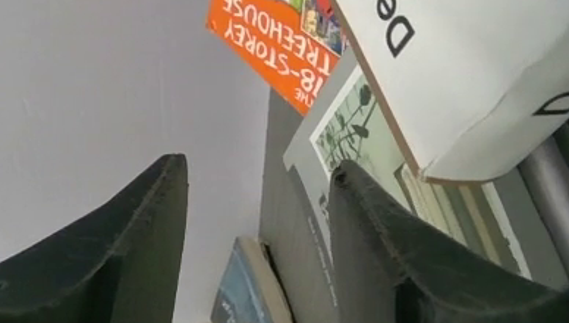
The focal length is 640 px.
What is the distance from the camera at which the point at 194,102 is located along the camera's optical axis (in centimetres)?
60.3

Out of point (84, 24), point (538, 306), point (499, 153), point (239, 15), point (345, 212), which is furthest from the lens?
point (84, 24)

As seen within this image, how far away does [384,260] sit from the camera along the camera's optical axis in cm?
8.8

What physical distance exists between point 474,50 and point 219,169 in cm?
50.4

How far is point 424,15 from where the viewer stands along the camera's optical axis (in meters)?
0.20

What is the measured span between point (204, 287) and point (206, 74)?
320mm

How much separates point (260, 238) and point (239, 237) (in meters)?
0.03

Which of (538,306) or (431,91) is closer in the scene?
(538,306)

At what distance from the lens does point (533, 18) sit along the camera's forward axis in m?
0.17

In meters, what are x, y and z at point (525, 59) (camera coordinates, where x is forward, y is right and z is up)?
(0.170, 0.065, 0.028)

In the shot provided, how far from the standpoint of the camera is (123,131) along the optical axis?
0.60 m

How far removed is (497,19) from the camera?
0.18 meters

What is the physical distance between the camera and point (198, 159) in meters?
0.65

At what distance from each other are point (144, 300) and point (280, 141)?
1.606 feet

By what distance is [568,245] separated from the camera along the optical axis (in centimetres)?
21.9

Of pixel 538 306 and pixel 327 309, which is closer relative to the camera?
pixel 538 306

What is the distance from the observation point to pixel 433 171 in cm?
21.3

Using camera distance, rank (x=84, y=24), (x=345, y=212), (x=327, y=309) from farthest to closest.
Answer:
(x=327, y=309) → (x=84, y=24) → (x=345, y=212)

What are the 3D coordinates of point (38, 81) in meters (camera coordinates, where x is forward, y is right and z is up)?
(0.530, -0.209, 0.068)

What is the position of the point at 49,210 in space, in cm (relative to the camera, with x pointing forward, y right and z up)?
(63.1, -23.4, -4.8)

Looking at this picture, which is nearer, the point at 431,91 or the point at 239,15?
the point at 431,91

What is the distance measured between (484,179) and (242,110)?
428 millimetres

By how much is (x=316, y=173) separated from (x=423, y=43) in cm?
20.5
